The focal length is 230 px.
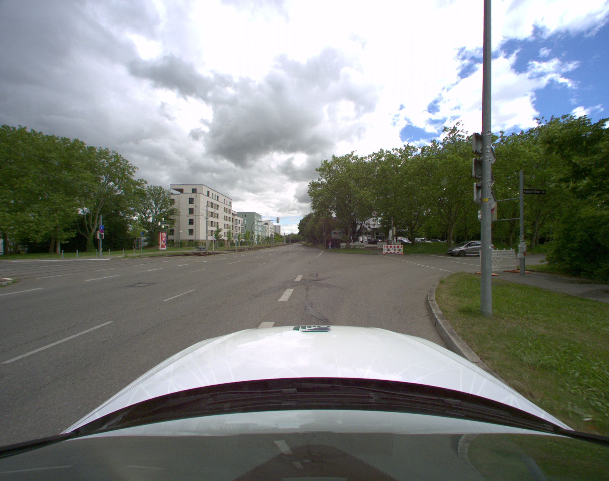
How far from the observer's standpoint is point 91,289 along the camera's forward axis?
25.7 feet

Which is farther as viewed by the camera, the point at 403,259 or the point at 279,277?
the point at 403,259

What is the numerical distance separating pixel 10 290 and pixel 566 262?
21.3 metres

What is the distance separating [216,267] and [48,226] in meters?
29.9

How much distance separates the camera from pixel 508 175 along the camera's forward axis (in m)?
24.0

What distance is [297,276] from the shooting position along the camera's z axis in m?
9.69

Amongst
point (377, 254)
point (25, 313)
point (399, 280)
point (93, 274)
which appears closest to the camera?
point (25, 313)

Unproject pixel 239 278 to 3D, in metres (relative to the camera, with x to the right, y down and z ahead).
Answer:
(-2.92, 1.63, 9.66)

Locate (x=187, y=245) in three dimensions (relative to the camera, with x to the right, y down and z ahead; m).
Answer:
(-30.58, 1.58, 57.62)

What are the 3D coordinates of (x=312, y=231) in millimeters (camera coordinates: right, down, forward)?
(958, -2056, 59837)

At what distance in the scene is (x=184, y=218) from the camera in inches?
2465

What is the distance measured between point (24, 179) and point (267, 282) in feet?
123

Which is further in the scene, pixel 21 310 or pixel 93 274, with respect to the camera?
pixel 93 274

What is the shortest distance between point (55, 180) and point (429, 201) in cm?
4719

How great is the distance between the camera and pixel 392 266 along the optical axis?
13.4 m

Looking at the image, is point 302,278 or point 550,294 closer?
point 550,294

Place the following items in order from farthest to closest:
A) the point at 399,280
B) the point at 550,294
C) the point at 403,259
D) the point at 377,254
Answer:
the point at 377,254, the point at 403,259, the point at 399,280, the point at 550,294

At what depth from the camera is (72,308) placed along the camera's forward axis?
18.1ft

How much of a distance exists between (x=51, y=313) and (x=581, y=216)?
18.1 m

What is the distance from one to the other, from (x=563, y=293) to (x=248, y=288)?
8.84 metres

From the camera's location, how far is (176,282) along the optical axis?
29.1 feet

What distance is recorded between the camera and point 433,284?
720cm

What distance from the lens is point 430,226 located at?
56289 millimetres
